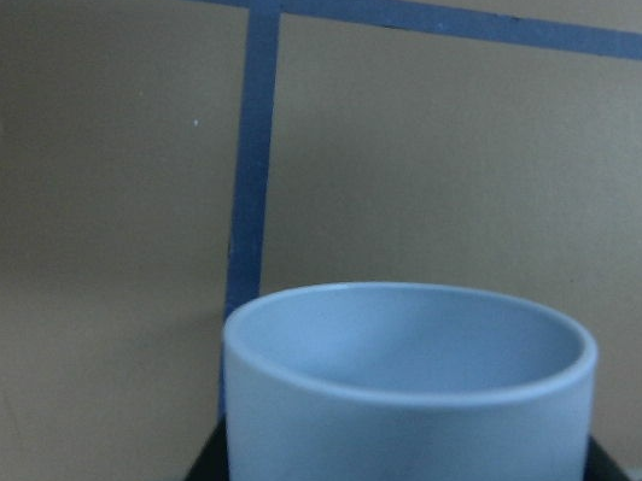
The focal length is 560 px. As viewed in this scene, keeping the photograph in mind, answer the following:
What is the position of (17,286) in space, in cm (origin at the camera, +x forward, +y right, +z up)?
(16.1, -8.5, -1.3)

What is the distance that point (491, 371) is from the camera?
0.173 meters

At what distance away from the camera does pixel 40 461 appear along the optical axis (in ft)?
0.525

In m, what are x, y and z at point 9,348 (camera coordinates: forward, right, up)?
(0.160, -0.087, -0.030)

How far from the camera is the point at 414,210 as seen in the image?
17.6 centimetres

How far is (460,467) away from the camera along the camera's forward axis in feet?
0.350

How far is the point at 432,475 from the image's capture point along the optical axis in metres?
0.105

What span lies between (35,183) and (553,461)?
0.152 m

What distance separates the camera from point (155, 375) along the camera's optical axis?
0.165 meters

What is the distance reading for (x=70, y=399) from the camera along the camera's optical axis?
0.530 feet

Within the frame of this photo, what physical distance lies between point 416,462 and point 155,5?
0.147m

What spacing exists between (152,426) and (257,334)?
0.039 m

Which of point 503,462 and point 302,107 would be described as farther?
point 302,107

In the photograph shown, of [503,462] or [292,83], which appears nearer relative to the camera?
[503,462]

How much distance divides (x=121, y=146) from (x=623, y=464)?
18.8 cm

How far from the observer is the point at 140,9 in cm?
16.9

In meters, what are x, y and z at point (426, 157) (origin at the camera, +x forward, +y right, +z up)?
(0.178, 0.034, 0.027)

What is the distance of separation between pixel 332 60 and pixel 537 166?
0.076 metres

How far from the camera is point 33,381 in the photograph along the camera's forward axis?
16.1 centimetres

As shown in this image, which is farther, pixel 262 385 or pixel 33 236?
pixel 33 236

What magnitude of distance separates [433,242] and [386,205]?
0.019 metres
